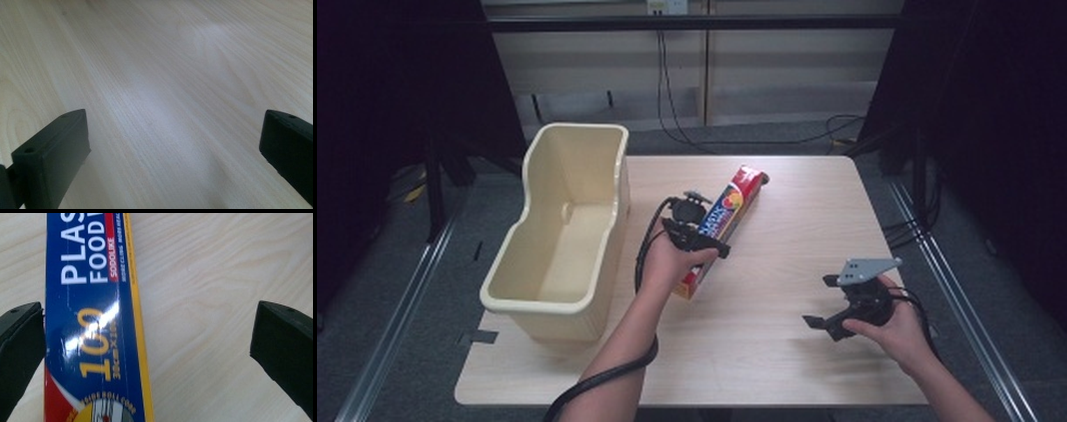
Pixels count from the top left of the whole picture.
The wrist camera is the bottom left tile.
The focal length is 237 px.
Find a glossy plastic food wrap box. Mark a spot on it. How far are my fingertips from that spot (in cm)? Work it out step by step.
Where the fingertips would meet: pixel (145, 312), depth ≈ 11.4 cm
Glossy plastic food wrap box: pixel (92, 291), depth ≈ 12.6 cm
Forward = object depth - fingertip depth = 12.6 - 11.4 = 1.2 cm
Right of the fingertips ≈ -2.7 cm
Down from the fingertips ≈ -1.0 cm
Straight-line distance = √(forward² + right² + down²) = √(1.2² + (-2.7)² + (-1.0)²) = 3.1 cm
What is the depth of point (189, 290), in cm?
20.0
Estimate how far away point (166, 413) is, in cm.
16.5
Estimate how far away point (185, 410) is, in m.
0.17
